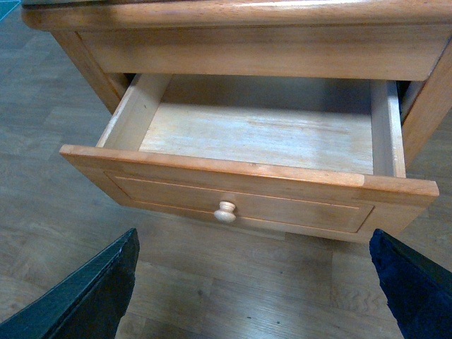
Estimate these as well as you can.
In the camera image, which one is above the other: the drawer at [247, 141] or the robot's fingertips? the drawer at [247, 141]
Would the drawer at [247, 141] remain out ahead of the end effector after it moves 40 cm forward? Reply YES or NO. NO
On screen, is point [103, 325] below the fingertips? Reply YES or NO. YES
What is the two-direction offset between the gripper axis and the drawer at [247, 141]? right by 2.1 cm / down by 9.2 cm
